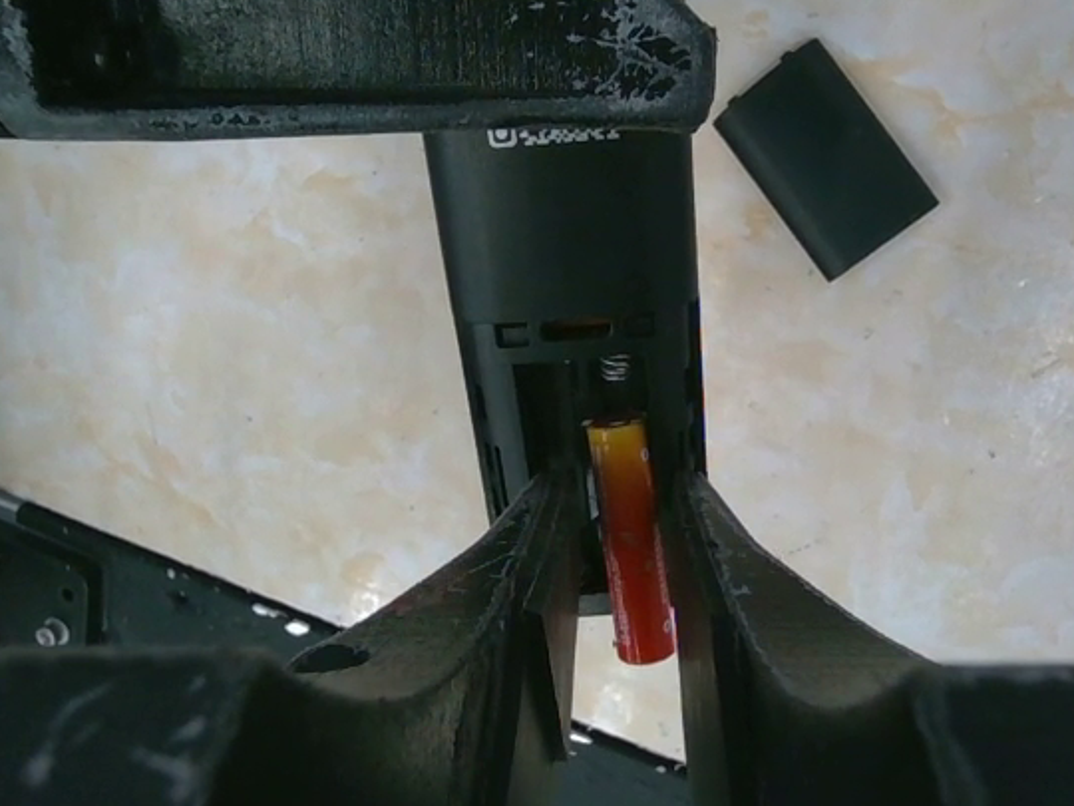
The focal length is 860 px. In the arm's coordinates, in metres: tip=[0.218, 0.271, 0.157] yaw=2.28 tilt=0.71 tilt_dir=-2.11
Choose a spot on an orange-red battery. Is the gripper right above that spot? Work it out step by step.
Orange-red battery: at (645, 637)
Going straight down, the gripper lands at: (619, 484)
Offset right in the image ≈ 0.006 m
Offset up in the image ≈ -0.026 m
Image right, in the arm's axes = (cos(yaw), sin(yaw)) = (cos(2.28), sin(2.28)) = (-0.651, 0.759)
Image up, in the arm's axes = (-sin(yaw), cos(yaw)) = (-0.759, -0.651)
Move = offset right × image right + offset up × image up = 0.006 × (-0.651, 0.759) + (-0.026) × (-0.759, -0.651) = (0.016, 0.021) m
Goal = tip + move = (0.218, 0.271) + (0.016, 0.021) = (0.234, 0.292) m
Length of the move = √(0.016² + 0.021²) = 0.026 m
Lined up (within 0.02 m)? 0.026 ≥ 0.02, so no
